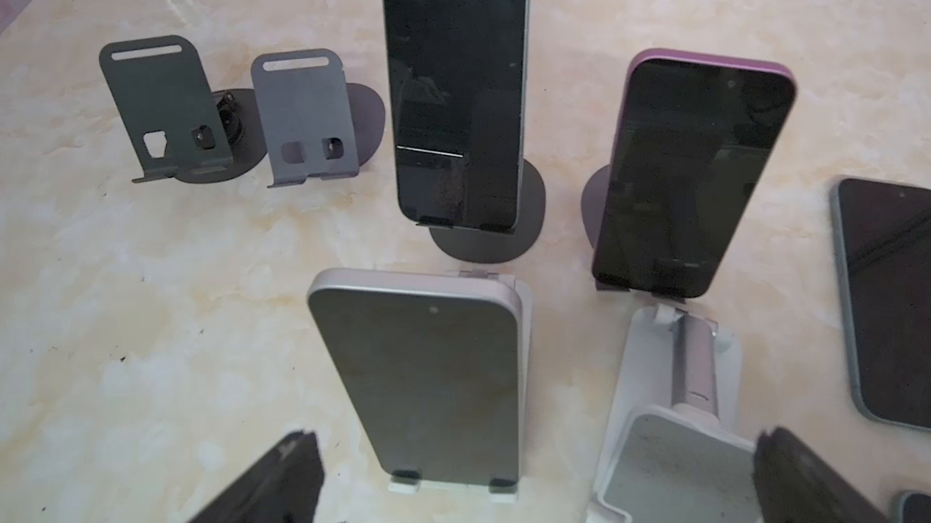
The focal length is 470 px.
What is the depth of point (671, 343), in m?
0.281
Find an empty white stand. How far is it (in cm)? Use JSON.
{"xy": [672, 466], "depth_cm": 19.3}
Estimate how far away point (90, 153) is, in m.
0.357
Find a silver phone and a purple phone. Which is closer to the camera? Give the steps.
Silver phone: pixel (428, 379), depth ~ 17.6 cm
Purple phone: pixel (691, 170), depth ~ 22.6 cm
Compare the depths: 17.6 < 22.6
Answer: silver phone
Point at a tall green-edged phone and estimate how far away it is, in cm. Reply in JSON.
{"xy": [454, 77], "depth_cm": 23.4}
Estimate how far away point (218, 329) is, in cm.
29.5
